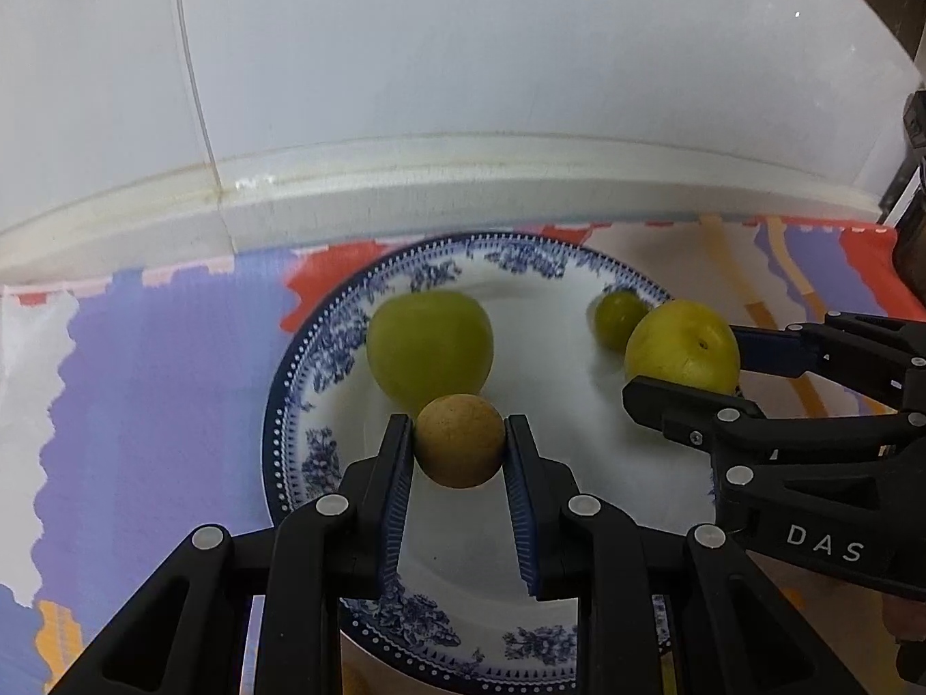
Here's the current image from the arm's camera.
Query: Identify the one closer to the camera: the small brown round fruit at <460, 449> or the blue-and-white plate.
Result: small brown round fruit
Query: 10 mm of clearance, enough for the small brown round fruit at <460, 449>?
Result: nope
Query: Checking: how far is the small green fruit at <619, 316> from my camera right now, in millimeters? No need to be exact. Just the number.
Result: 188
